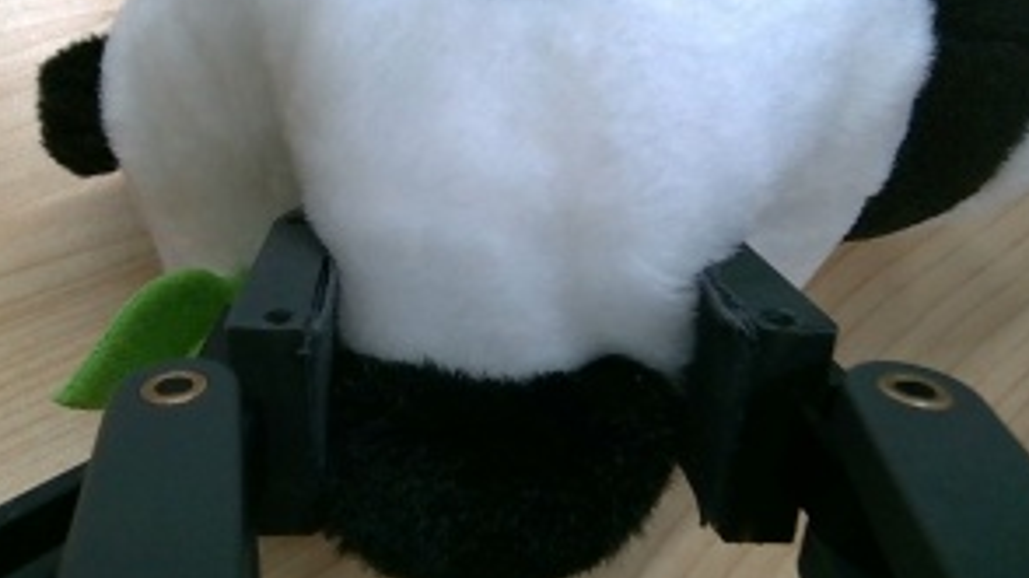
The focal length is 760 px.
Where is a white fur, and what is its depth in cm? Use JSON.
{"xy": [537, 141], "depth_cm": 7.8}
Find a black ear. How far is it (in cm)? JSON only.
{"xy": [75, 138], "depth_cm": 13.4}
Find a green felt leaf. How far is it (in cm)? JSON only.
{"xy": [166, 317], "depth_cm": 11.4}
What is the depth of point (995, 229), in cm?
22.8
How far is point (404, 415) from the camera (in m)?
0.08
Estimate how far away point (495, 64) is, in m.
0.08
